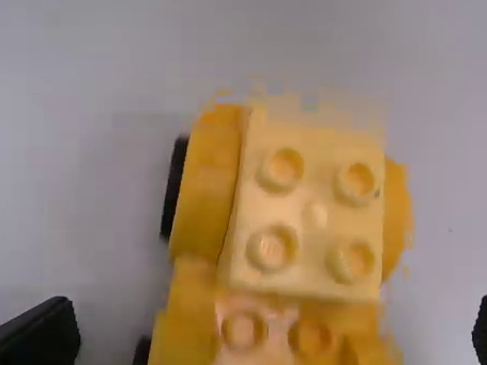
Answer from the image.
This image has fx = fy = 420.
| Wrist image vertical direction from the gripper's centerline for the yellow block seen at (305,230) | up |
